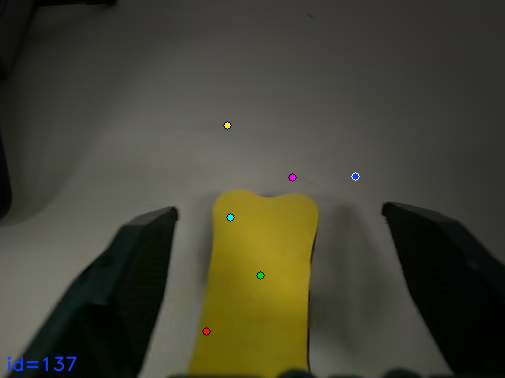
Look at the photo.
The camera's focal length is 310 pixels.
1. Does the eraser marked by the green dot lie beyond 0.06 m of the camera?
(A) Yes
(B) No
A
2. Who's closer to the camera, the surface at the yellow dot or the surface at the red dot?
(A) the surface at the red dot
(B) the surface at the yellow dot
A
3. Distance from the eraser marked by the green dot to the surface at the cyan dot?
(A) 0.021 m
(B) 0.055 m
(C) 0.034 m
A
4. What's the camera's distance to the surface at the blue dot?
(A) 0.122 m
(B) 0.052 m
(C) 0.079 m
A
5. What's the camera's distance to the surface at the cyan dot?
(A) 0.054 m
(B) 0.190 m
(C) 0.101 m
C
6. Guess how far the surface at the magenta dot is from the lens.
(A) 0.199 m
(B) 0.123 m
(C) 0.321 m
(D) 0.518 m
B
